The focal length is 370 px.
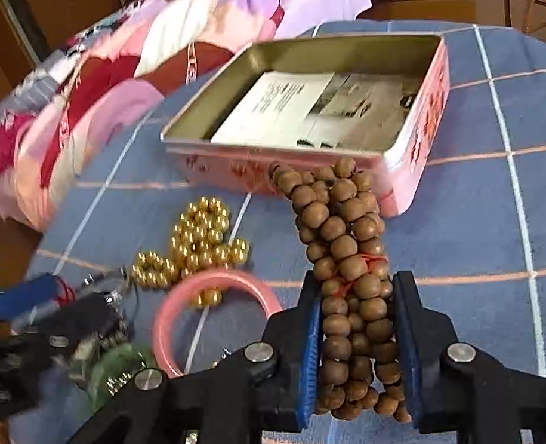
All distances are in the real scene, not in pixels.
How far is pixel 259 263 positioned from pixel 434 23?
300 mm

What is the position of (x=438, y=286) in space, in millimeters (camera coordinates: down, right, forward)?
(34, 81, 168)

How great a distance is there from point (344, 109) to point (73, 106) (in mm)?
819

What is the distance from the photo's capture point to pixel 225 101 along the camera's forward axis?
1.099ft

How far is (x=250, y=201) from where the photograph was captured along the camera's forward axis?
263 mm

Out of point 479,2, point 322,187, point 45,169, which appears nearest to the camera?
point 322,187

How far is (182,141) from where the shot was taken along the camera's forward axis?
0.26m

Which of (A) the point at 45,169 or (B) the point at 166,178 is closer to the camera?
(B) the point at 166,178

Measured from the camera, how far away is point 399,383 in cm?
10.2

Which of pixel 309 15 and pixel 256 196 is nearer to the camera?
pixel 256 196

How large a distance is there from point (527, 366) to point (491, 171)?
0.12m

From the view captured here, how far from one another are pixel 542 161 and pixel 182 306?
243 mm

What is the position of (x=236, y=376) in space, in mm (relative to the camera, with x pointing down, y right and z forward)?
(34, -9, 76)

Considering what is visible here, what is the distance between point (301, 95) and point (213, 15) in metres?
0.65

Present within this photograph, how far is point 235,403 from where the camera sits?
0.224 feet

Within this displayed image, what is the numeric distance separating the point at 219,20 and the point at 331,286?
33.13 inches

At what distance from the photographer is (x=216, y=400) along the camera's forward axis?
69 millimetres

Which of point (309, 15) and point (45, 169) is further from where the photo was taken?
point (309, 15)

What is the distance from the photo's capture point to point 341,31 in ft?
1.21

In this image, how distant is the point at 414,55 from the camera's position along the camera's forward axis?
0.26 m

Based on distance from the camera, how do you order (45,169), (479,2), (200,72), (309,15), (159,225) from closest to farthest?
1. (159,225)
2. (200,72)
3. (45,169)
4. (309,15)
5. (479,2)

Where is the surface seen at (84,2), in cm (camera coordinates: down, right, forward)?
(-189.4, -188.6, 263.2)

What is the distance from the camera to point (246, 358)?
0.08 meters
